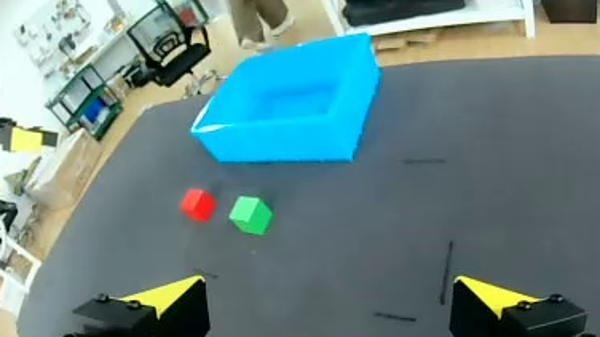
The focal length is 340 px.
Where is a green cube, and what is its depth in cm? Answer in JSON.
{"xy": [251, 213], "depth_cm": 35.1}
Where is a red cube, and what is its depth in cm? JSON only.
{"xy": [197, 205], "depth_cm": 40.2}
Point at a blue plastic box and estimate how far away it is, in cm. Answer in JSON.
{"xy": [292, 104], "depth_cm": 50.6}
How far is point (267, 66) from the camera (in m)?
0.508
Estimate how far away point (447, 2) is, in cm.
161.6
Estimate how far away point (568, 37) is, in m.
1.408
